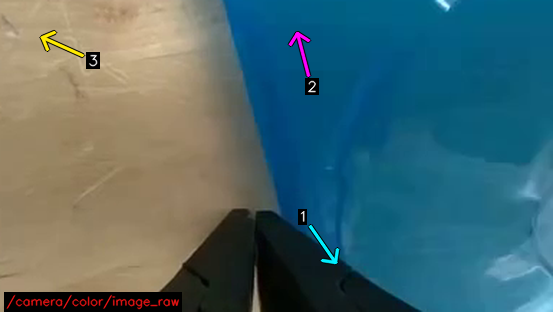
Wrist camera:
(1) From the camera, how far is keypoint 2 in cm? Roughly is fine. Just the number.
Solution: 10
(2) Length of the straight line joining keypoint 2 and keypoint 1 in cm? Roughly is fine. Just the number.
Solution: 5
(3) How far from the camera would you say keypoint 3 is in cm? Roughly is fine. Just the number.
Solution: 8
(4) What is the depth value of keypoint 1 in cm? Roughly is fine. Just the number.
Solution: 8
